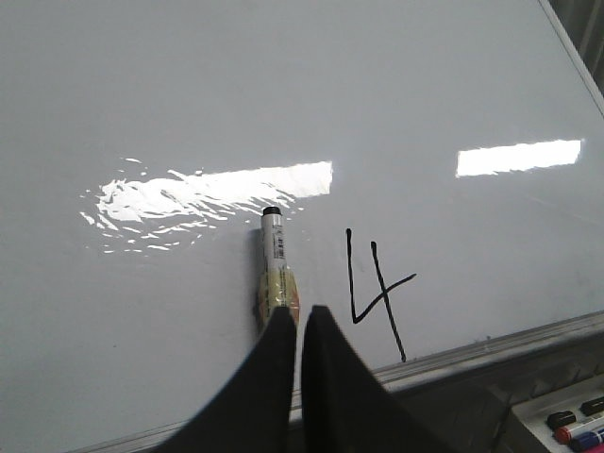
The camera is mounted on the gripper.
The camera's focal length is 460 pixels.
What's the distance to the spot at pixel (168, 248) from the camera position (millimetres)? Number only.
317
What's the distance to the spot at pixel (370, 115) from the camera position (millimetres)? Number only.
435
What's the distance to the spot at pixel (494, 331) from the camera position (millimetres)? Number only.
391
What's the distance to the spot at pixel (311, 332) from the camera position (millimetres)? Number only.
99
